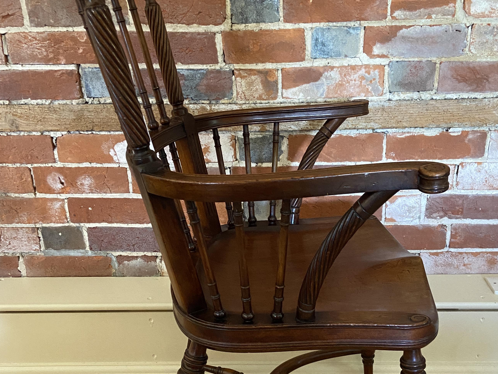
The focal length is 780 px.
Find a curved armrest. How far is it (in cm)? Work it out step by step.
Location: (299, 183)
Opposite edges: (148, 190), (448, 174)
Size in the image = sqrt((448 - 148)**2 + (190 - 174)**2) = 300 px
Actual size ~ 40.5 cm
Distance from the camera = focal length * actual size / size in the image = 780 * 40.5 / 300 = 105.3 cm
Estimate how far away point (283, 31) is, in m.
1.581
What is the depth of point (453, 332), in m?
1.698
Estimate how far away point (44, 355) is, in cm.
176.1
